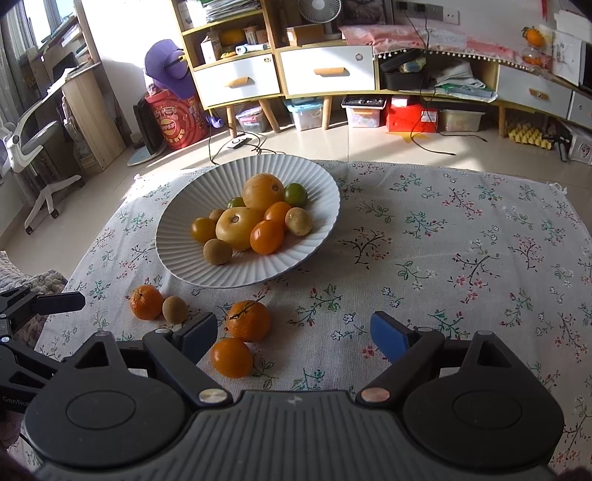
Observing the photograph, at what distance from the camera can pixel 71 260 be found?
0.905 metres

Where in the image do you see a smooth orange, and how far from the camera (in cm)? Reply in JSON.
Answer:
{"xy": [231, 357], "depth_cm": 19.6}

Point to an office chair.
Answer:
(33, 147)

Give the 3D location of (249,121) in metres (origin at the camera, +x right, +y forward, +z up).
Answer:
(-0.203, 1.170, 0.602)

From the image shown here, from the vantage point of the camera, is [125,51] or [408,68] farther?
[125,51]

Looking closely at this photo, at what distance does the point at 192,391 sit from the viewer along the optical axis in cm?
5.7

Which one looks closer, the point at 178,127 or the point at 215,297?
the point at 215,297

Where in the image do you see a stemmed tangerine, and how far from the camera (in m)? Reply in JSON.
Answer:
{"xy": [248, 320], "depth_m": 0.213}

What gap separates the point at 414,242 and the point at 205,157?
3.657 feet

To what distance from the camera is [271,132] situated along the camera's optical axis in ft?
3.933

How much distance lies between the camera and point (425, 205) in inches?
11.74

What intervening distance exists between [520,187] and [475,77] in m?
0.946

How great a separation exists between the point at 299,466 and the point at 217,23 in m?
1.232

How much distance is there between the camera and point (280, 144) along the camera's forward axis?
1.105 m

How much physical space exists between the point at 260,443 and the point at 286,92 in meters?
1.176

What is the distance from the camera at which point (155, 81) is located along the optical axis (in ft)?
3.332

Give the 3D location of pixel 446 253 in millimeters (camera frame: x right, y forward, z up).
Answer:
(154, 248, -2)

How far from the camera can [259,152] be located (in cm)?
108.3

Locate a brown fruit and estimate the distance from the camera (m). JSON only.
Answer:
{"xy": [174, 309], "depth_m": 0.237}

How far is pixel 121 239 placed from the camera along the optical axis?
0.353 m

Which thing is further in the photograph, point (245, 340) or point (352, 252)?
point (352, 252)

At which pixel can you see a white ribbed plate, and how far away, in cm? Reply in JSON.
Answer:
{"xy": [177, 255], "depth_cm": 26.8}

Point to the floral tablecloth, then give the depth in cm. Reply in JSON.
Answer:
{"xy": [462, 259], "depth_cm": 24.0}
